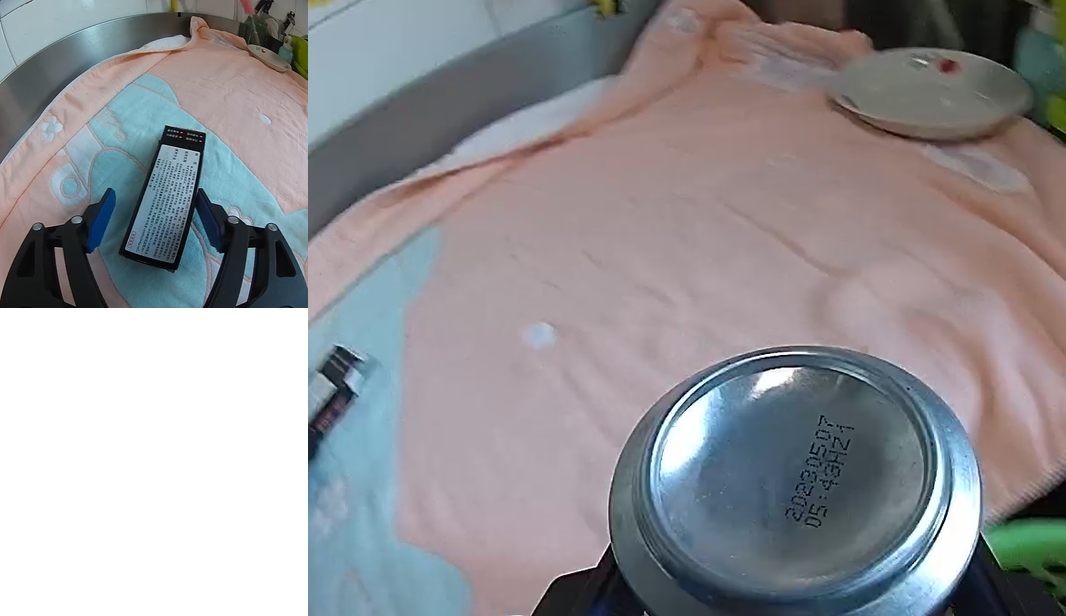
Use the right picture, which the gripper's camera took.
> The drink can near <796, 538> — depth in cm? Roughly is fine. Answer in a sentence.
The distance from the camera to the drink can near <796, 538> is 8 centimeters.
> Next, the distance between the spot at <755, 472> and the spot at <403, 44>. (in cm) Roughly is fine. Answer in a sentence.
distance from the spot at <755, 472> to the spot at <403, 44> is roughly 56 centimeters
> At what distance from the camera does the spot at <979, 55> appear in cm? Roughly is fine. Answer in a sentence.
Seen from the camera, the spot at <979, 55> lies at a depth of 52 centimeters.
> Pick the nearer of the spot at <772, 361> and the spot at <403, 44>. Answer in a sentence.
Of the two, the spot at <772, 361> and the spot at <403, 44>, the one nearest the camera is the spot at <772, 361>.
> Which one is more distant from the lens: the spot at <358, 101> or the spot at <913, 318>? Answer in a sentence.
Seen from the camera, of the spot at <358, 101> and the spot at <913, 318> the further one is the spot at <358, 101>.
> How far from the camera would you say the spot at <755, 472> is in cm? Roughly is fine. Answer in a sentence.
The camera's distance to the spot at <755, 472> comes out to 9 centimeters.
